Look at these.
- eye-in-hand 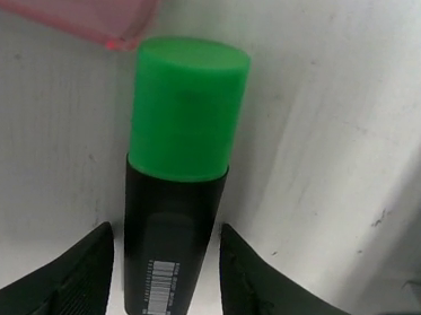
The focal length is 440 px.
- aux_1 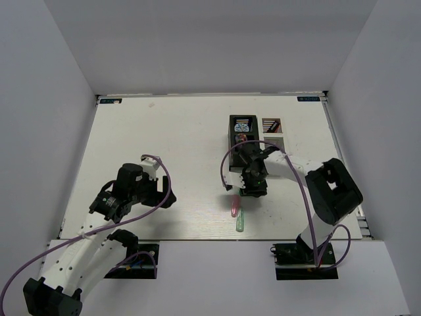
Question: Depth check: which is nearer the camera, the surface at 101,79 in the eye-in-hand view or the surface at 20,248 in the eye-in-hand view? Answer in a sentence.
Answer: That would be the surface at 101,79 in the eye-in-hand view.

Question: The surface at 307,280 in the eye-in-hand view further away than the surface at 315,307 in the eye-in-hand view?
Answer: yes

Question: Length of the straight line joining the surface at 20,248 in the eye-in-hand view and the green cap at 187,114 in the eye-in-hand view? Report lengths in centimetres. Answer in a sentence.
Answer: I'd say 8.9 cm.

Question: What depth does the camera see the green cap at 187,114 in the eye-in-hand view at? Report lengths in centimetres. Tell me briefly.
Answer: Roughly 10.1 cm from the viewpoint.

